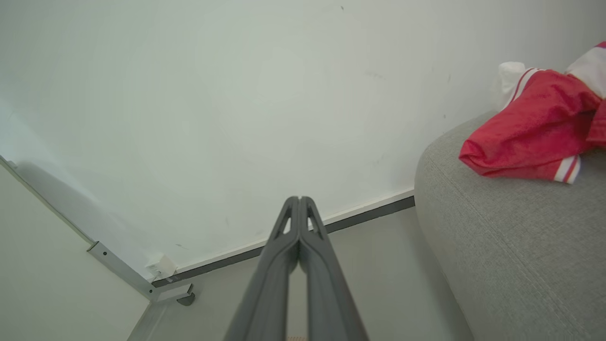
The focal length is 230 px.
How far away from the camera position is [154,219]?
80.0cm

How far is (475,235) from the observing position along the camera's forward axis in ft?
0.821

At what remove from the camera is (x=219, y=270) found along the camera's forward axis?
883 mm

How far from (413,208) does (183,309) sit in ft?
2.816

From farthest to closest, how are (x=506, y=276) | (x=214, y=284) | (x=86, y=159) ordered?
(x=214, y=284), (x=86, y=159), (x=506, y=276)

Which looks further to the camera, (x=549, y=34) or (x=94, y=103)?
(x=94, y=103)

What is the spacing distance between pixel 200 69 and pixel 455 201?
0.590 metres

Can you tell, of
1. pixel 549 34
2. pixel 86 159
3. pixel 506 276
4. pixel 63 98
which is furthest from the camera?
pixel 86 159

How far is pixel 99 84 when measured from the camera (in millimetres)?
576

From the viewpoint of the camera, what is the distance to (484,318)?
0.801 ft

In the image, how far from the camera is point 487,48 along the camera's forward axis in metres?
0.498

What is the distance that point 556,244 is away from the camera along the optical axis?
178 mm

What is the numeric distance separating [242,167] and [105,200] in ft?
1.705

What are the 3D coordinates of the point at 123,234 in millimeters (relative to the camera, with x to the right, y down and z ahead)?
(-669, 236, 842)

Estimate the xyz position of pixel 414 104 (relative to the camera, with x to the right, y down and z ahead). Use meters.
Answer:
(0.283, -0.167, 0.568)

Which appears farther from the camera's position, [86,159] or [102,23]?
[86,159]

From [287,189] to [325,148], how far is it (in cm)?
17.7

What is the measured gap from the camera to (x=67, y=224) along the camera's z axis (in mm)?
668

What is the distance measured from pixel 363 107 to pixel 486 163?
379 millimetres

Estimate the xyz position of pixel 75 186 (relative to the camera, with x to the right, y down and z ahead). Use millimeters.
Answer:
(-766, 52, 748)

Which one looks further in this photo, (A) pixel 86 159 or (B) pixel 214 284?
(B) pixel 214 284

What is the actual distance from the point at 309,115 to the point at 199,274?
30.57 inches

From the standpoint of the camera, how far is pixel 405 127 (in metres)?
0.599
